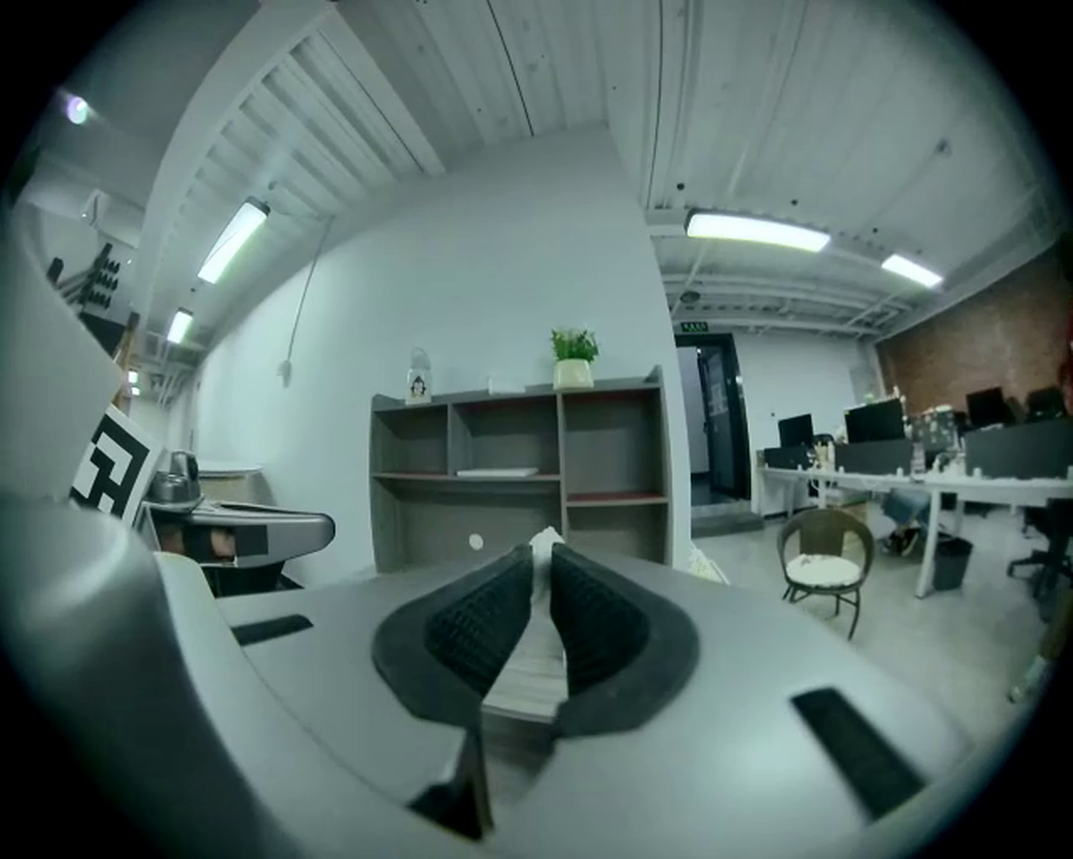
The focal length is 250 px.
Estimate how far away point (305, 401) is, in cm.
102.0
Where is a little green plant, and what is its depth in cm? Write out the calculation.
Location: (572, 344)
Edge pixels: (551, 343), (596, 346)
Size in the image = sqrt((596 - 551)^2 + (346 - 343)^2) = 45 px
Actual size ≈ 11.6 cm
Distance = focal length * actual size / size in the image = 250 * 11.6 / 45 = 64.4 cm
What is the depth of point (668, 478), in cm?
55.9
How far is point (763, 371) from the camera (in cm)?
297.0
